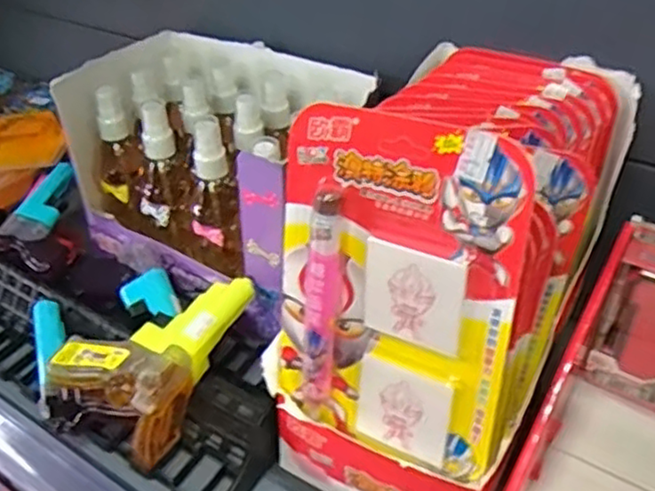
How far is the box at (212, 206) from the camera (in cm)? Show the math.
Opposite edges: (54, 79), (272, 337)
True span ≈ 26.2 cm
Span in pixels = √((272 − 54)² + (337 − 79)²) = 338 px
Focal length ≈ 690 px
Depth = focal length × true span ÷ span in pixels = 690 × 26.2 ÷ 338 = 53.5 cm
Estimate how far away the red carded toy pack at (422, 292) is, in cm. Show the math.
Opposite edges: (405, 116), (407, 462)
True span ≈ 16.4 cm
Span in pixels = √((407 − 405)² + (462 − 116)²) = 346 px
Depth = focal length × true span ÷ span in pixels = 690 × 16.4 ÷ 346 = 32.7 cm
